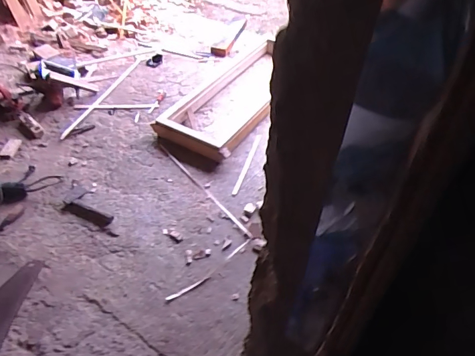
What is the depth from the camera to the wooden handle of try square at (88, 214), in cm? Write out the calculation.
Edges: (65, 204), (111, 223)
True size parallel to the image plane ~ 23.2 cm
Size in the image = sqrt((111 - 65)**2 + (223 - 204)**2) = 50 px
Focal length ~ 390 px
Distance from the camera = focal length * true size / size in the image = 390 * 23.2 / 50 = 181.0 cm
